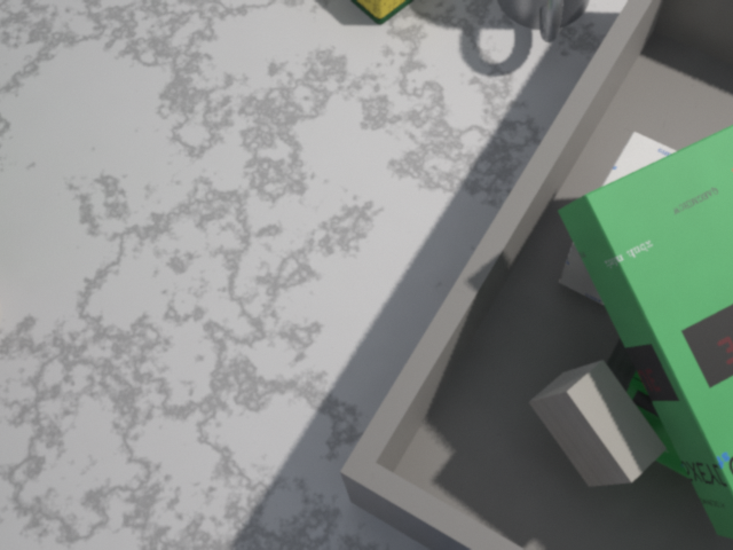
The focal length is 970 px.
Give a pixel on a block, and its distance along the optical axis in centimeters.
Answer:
(598, 425), 46.3 centimeters

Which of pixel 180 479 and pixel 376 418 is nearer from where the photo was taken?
pixel 376 418

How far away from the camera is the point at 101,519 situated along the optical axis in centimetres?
53.7

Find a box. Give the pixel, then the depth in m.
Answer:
(730,335), 0.445 m

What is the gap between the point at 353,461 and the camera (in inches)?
18.39

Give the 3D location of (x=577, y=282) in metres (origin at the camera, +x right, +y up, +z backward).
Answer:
(0.122, -0.004, -0.559)

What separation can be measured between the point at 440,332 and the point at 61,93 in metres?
0.327

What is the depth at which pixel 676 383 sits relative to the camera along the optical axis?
0.440 m

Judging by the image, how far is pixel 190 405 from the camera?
56.1 centimetres

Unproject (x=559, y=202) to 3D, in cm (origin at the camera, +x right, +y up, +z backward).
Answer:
(11.9, 4.5, -59.8)

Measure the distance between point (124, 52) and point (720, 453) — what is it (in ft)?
1.507

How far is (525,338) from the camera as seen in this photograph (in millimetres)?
563

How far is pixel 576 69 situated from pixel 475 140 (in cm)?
8.7

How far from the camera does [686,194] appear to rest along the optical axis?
452 mm

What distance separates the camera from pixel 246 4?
0.676 metres

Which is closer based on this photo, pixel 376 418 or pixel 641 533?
pixel 376 418

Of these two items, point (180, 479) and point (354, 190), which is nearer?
point (180, 479)

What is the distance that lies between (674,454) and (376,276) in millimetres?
199

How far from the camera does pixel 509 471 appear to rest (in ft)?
1.748
